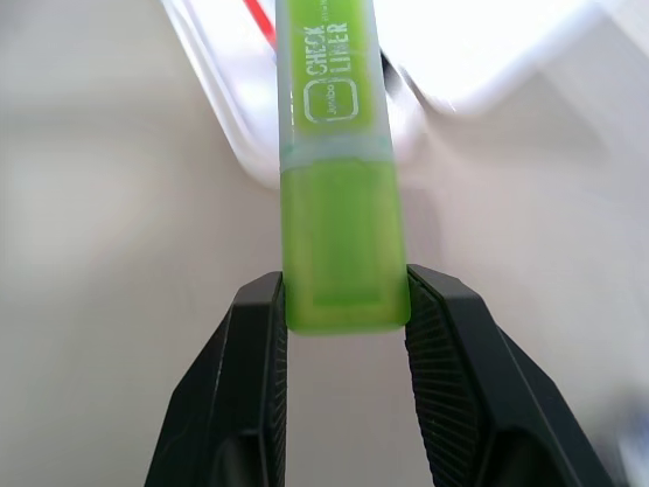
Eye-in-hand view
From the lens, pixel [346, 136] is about 0.099 m away.
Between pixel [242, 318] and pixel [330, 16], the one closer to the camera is pixel [242, 318].
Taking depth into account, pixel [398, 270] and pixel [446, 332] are 0.023 m apart.
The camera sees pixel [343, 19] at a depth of 0.109 m.
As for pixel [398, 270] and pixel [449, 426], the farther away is pixel [398, 270].
